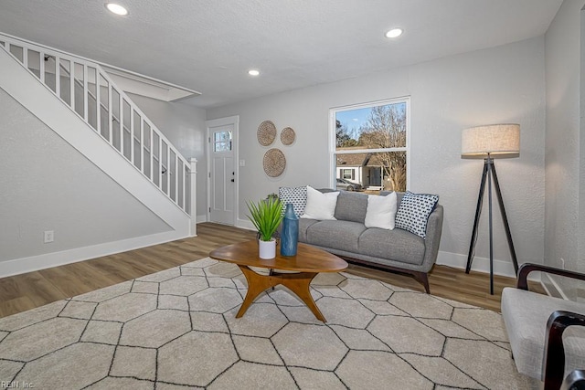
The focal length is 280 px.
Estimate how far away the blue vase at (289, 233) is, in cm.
211.9
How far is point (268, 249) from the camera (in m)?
2.057
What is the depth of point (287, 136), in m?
4.676
